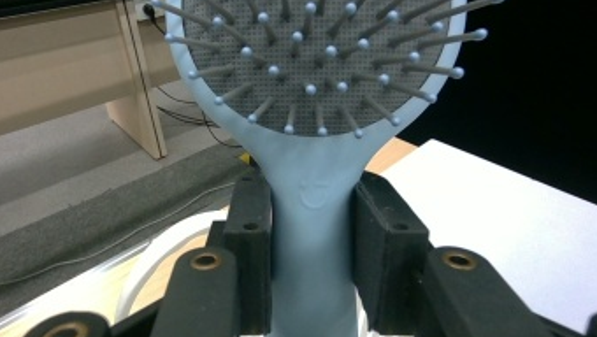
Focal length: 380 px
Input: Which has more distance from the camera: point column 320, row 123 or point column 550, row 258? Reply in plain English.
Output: The more distant is point column 550, row 258.
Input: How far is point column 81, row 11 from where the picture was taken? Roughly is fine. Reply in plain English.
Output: Depth: 1.3 m.
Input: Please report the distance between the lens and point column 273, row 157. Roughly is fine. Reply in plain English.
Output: About 0.1 m.
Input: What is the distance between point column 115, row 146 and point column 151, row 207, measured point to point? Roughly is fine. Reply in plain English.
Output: I'd say 0.6 m.
